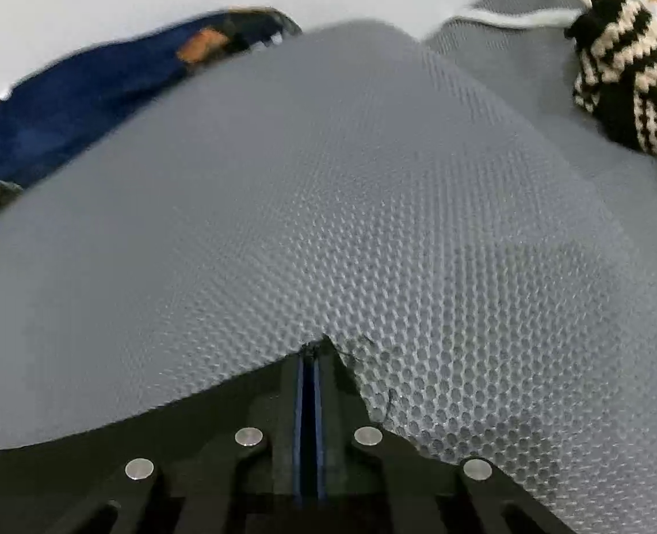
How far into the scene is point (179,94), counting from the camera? 31.2 centimeters
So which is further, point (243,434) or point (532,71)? point (532,71)
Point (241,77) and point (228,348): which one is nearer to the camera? point (228,348)
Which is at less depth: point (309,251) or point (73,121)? point (309,251)
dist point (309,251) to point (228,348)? 5.4 centimeters
